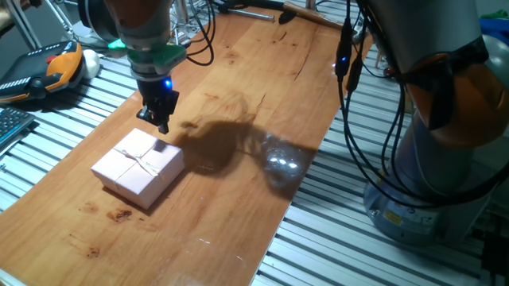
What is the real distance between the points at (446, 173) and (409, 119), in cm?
12.0
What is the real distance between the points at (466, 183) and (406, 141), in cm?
12.6
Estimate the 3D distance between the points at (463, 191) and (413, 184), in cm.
8.5
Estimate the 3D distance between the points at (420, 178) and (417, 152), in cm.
4.8
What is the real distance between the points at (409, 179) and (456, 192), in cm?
8.2
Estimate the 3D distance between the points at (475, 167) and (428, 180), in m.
0.088
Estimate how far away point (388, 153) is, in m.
0.734
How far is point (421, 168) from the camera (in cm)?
66.4
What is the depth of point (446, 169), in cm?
65.0
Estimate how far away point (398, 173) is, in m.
0.697
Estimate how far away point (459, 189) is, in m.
0.656
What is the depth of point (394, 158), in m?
0.709
